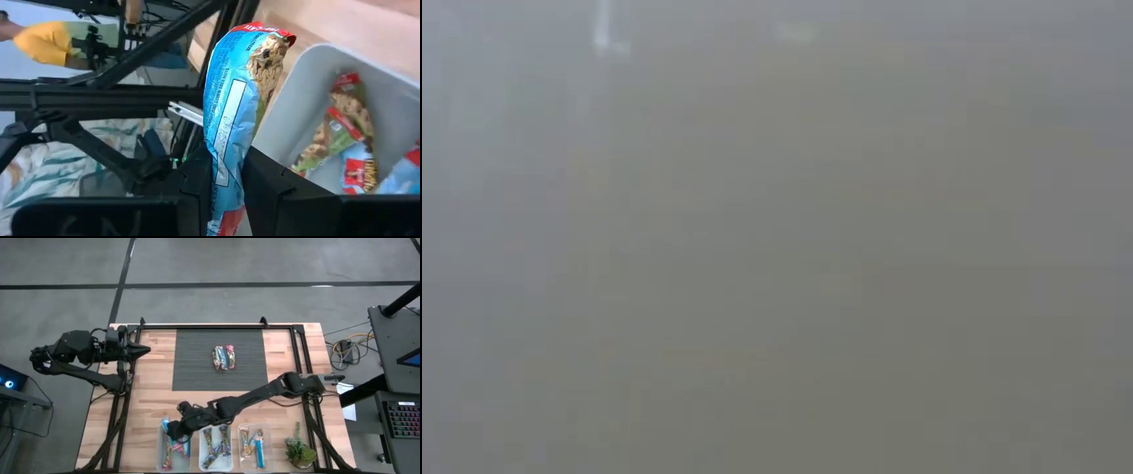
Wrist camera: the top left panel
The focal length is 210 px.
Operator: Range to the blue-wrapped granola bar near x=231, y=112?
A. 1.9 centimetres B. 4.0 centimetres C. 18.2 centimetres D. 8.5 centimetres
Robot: D
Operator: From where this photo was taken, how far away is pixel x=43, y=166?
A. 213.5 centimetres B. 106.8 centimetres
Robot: A
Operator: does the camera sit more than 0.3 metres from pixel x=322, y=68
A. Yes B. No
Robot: B
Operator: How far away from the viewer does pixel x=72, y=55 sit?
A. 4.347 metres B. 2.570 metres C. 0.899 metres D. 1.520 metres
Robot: D
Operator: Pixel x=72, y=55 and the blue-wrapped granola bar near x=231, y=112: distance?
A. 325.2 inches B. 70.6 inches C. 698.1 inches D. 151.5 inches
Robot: B
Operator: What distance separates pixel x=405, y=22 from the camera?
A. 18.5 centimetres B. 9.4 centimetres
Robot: A
